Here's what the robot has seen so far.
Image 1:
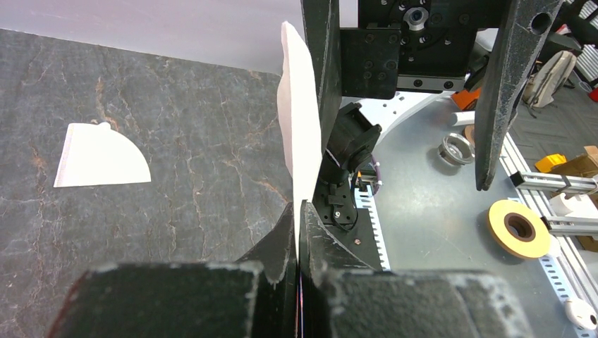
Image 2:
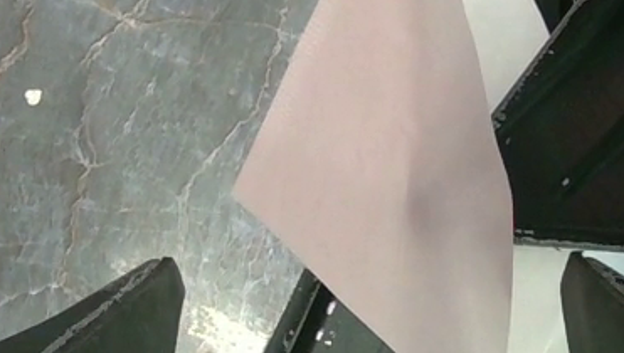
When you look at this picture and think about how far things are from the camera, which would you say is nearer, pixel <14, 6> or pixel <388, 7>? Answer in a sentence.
Between pixel <388, 7> and pixel <14, 6>, the nearer to the camera turns out to be pixel <388, 7>.

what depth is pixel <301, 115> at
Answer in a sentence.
Looking through the camera, pixel <301, 115> is about 18.6cm away.

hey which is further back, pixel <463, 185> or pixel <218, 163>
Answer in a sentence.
Ranking pixel <463, 185> and pixel <218, 163> by depth, the farther comes out as pixel <218, 163>.

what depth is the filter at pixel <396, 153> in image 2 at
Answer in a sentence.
Along the camera's viewing axis, the filter at pixel <396, 153> in image 2 is 17.0cm out.

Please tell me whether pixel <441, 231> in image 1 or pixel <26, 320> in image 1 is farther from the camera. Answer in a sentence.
Between pixel <441, 231> in image 1 and pixel <26, 320> in image 1, the more distant from the lens is pixel <441, 231> in image 1.

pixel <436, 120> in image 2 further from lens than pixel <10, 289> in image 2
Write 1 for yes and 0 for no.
0

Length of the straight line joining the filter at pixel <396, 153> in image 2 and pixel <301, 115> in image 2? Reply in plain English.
Straight-line distance, the filter at pixel <396, 153> in image 2 to pixel <301, 115> in image 2: 2.9cm.

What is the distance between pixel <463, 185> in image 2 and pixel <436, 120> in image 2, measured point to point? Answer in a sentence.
From pixel <463, 185> in image 2 to pixel <436, 120> in image 2 it is 1.6cm.

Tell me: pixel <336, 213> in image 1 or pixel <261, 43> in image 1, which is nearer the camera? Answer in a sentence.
Of the two, pixel <336, 213> in image 1 and pixel <261, 43> in image 1, the one nearest the camera is pixel <336, 213> in image 1.

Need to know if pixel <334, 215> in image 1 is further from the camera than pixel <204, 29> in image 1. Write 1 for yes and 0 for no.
0

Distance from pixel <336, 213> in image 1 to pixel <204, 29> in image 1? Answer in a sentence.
The 3D distance between pixel <204, 29> in image 1 and pixel <336, 213> in image 1 comes to 45.0cm.

